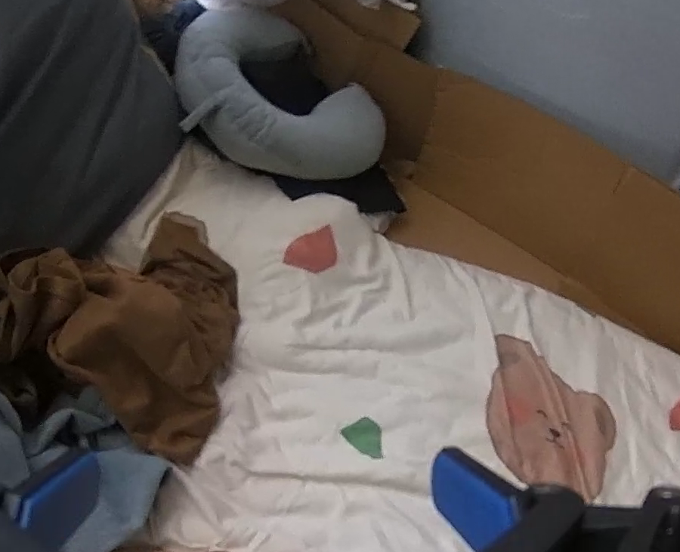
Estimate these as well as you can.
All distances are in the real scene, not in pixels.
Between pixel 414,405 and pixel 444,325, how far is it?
Approximately 0.123 m.
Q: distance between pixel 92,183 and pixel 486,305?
Approximately 0.516 m.
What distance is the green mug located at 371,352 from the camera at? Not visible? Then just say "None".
None
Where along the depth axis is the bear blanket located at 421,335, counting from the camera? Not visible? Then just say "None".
Approximately 0.684 m.
